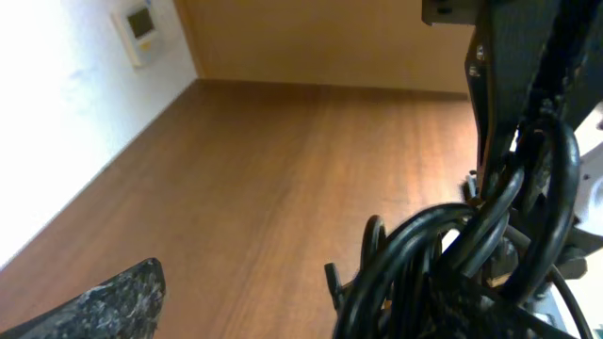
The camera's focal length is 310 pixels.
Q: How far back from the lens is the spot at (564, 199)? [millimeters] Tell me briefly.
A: The camera sees the spot at (564, 199) at a depth of 91 millimeters.
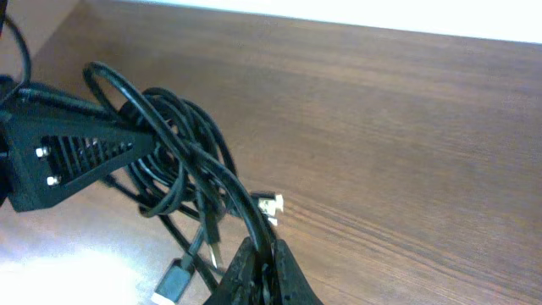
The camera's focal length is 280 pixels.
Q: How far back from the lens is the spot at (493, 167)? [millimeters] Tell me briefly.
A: The camera sees the spot at (493, 167) at a depth of 401 millimeters.
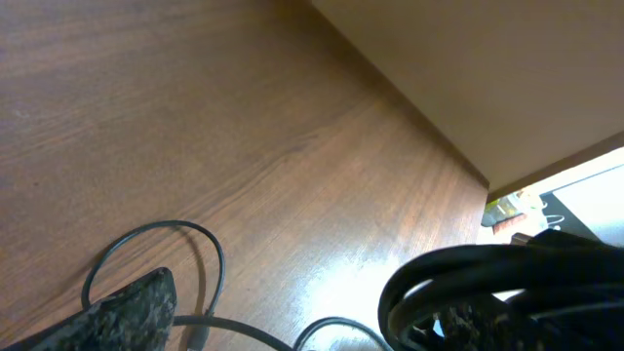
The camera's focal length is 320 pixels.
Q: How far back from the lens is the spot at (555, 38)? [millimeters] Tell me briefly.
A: The camera sees the spot at (555, 38) at a depth of 613 millimeters.
